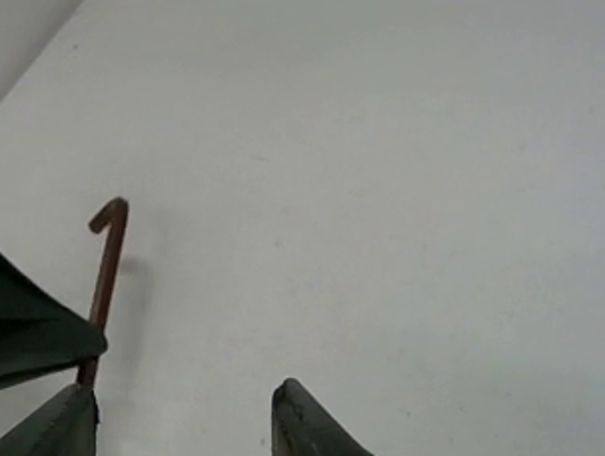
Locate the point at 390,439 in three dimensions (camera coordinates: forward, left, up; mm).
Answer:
(363, -40, -97)

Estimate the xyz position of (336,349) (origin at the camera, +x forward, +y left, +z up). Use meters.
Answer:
(0.408, -0.017, -0.062)

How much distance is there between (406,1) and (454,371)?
11.71 inches

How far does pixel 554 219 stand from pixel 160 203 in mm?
273

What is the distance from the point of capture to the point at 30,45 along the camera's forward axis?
2.715 ft

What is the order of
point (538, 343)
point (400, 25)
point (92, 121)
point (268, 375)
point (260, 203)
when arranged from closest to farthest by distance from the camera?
point (538, 343) → point (268, 375) → point (260, 203) → point (400, 25) → point (92, 121)

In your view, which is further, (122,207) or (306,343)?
(122,207)

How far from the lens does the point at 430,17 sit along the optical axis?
54.6 cm

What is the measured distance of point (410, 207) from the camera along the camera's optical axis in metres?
0.448

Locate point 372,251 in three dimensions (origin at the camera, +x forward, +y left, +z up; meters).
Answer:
(0.440, -0.037, -0.013)

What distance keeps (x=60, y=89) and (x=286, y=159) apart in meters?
0.326

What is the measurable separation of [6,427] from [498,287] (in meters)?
0.315

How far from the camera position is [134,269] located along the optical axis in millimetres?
526

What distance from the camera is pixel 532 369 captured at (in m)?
0.354

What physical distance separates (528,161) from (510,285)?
7.8 centimetres

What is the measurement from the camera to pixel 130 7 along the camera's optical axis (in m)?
0.784

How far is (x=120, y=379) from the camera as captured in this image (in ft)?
1.530

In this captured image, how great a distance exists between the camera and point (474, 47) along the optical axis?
0.506m

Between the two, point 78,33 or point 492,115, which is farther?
point 78,33

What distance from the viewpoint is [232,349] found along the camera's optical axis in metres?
0.441

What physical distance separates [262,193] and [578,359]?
9.12 inches

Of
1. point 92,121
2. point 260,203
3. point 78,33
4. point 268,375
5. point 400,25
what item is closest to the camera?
point 268,375

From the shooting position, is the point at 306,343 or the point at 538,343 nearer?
the point at 538,343
